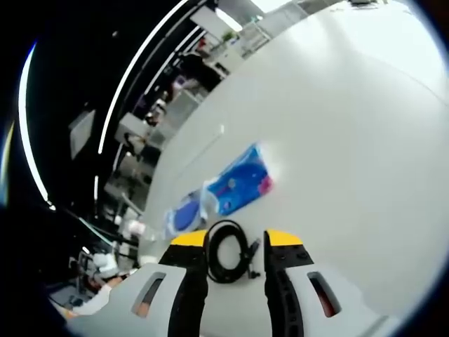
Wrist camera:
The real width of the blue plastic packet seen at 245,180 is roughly 7.9 cm.
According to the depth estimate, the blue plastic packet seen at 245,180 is 26.5 cm from the camera.
